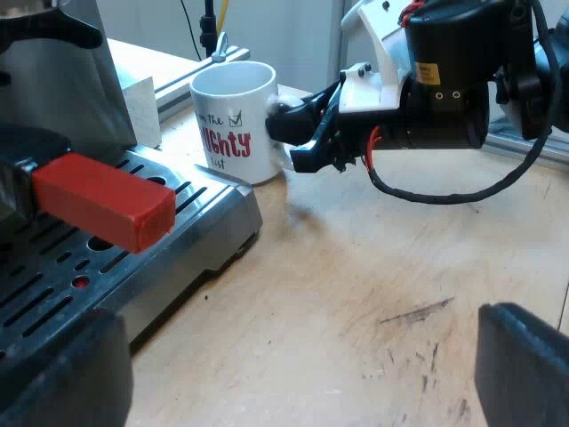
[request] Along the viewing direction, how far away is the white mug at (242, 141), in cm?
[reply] 49.0 cm.
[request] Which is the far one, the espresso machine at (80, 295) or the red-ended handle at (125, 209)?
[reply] The espresso machine.
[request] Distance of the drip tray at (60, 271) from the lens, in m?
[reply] 0.345 m.
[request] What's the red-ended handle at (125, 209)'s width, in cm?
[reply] 2.4 cm.
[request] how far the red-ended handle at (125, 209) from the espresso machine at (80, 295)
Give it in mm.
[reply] 183 mm.
